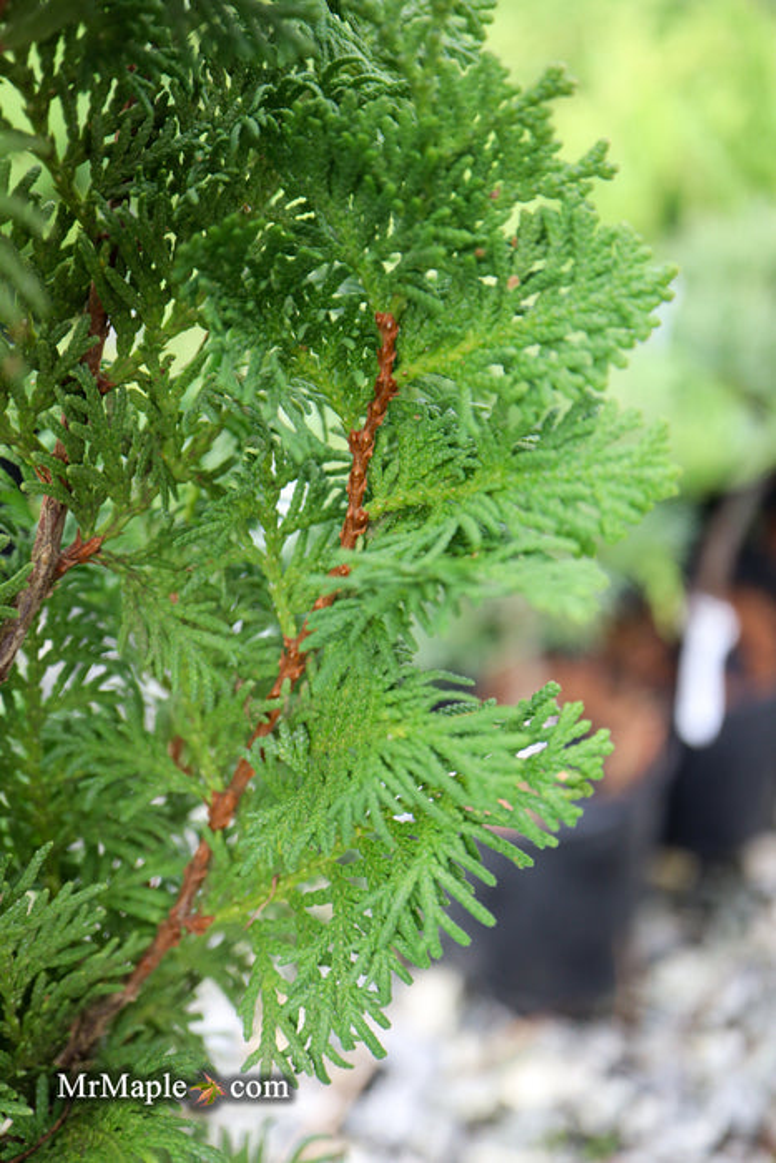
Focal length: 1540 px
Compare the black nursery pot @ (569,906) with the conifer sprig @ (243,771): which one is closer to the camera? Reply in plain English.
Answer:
The conifer sprig is closest.
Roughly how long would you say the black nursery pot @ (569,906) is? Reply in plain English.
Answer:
17.2 centimetres end to end.
